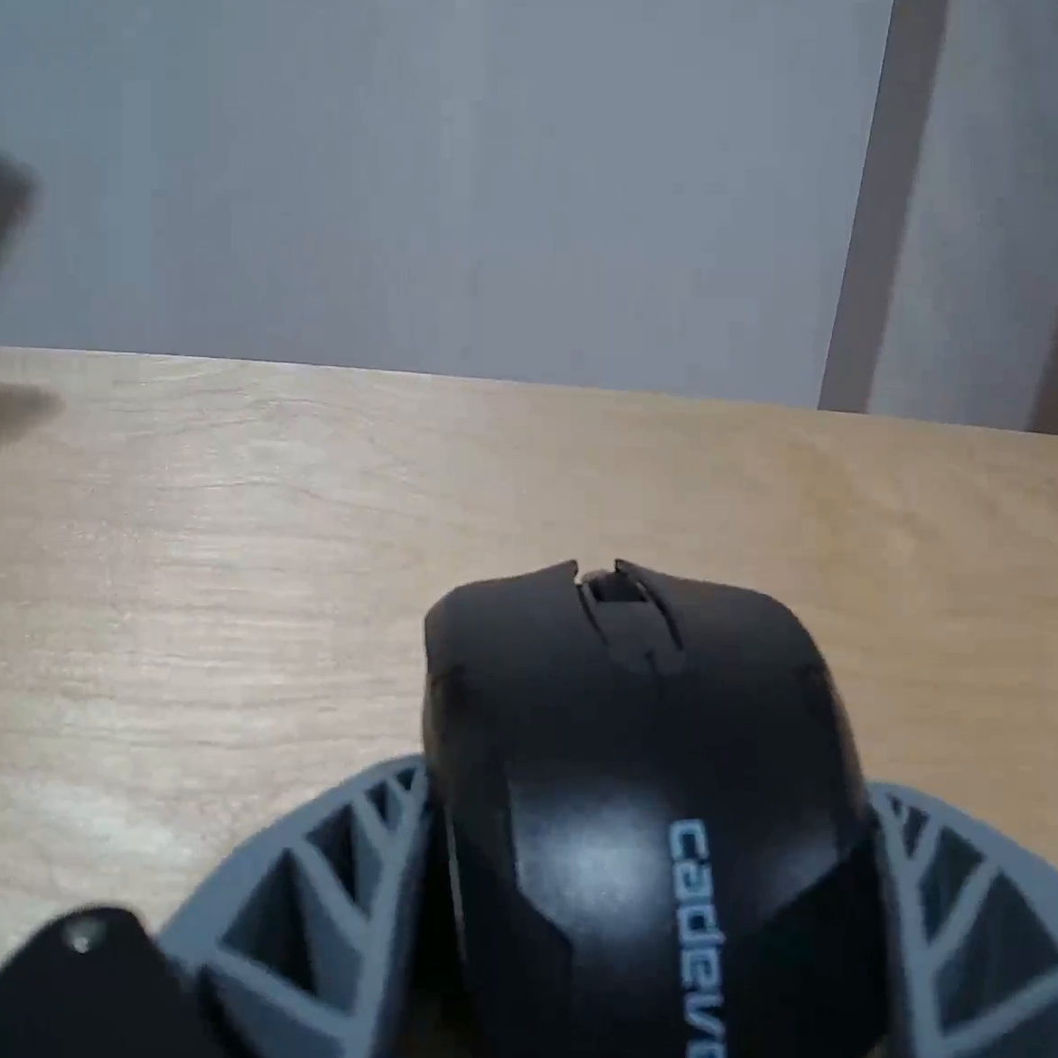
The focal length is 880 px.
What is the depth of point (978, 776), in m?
0.16
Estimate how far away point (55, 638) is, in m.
0.17
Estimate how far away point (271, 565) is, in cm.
20.5
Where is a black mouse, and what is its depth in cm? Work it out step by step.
Position in the image: (636, 739)
Opposite edges: (457, 933), (875, 863)
Size in the image = √((875 - 457)² + (933 - 863)²) = 424 px
Actual size ≈ 4.7 cm
Depth = focal length · actual size / size in the image = 880 · 4.7 / 424 = 9.8 cm
